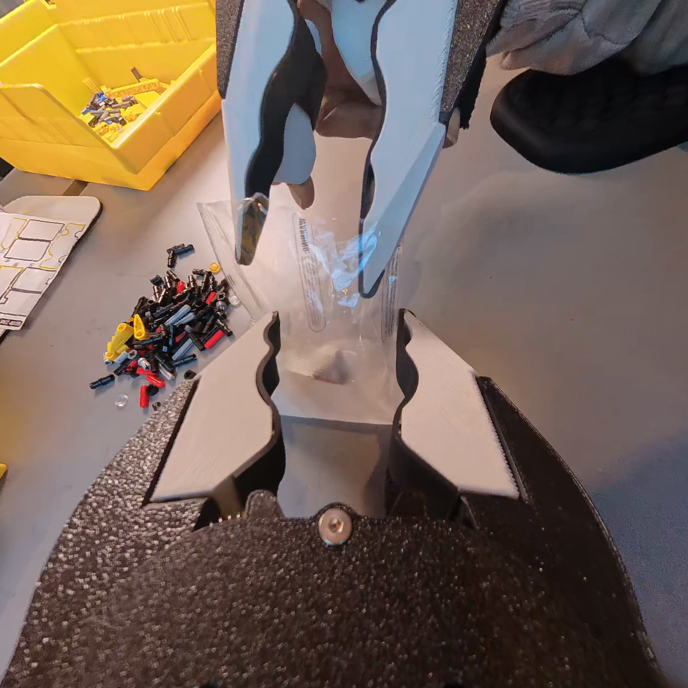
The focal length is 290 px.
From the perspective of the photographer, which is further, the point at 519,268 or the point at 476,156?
the point at 476,156

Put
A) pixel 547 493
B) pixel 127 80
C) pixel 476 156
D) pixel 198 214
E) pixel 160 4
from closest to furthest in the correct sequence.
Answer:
pixel 547 493 < pixel 476 156 < pixel 198 214 < pixel 160 4 < pixel 127 80

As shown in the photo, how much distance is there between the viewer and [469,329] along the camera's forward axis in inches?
7.14

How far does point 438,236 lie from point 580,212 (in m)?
0.096

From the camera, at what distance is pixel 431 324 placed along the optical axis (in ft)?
0.615

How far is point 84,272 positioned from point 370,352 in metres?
0.297

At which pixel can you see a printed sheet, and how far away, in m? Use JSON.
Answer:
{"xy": [29, 253], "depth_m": 0.293}

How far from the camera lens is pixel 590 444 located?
14.3 centimetres

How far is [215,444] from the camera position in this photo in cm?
7.1

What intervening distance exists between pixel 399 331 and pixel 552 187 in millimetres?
190

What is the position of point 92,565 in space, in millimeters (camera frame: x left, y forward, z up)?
(44, 50, -39)

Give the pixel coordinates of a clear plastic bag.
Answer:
[286, 286]

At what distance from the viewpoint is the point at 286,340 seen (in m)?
0.152

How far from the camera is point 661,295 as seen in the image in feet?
0.547

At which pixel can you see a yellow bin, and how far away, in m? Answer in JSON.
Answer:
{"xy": [74, 156], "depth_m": 0.304}

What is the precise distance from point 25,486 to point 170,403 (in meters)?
0.212

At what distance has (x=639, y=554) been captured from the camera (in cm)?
12.3

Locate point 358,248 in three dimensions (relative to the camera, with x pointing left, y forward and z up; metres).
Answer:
(-0.006, 0.114, 0.038)

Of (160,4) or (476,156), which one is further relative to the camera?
(160,4)

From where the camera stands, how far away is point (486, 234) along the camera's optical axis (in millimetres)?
209
